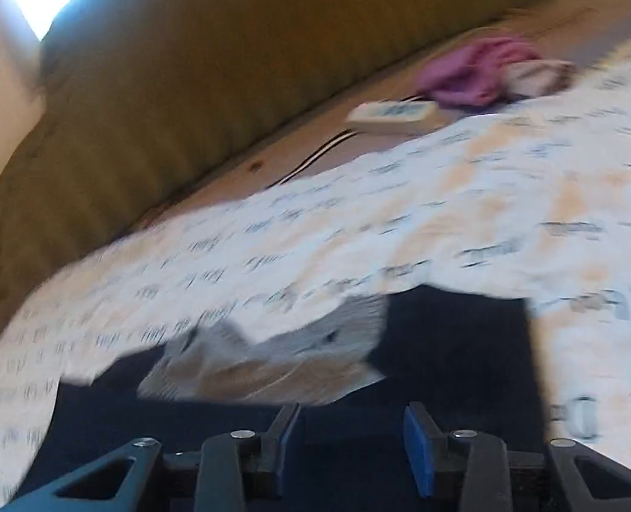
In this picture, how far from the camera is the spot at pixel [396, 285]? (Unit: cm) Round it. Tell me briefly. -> The spot at pixel [396, 285] lies at roughly 29cm from the camera.
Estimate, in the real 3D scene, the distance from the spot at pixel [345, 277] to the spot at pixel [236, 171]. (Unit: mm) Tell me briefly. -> The spot at pixel [345, 277] and the spot at pixel [236, 171] are 717mm apart.
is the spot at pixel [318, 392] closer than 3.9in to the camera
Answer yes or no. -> no
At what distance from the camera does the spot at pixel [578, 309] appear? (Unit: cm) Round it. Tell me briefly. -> Along the camera's viewing axis, the spot at pixel [578, 309] is 20cm out.
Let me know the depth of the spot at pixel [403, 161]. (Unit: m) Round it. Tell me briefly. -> Seen from the camera, the spot at pixel [403, 161] lies at a depth of 0.45m.
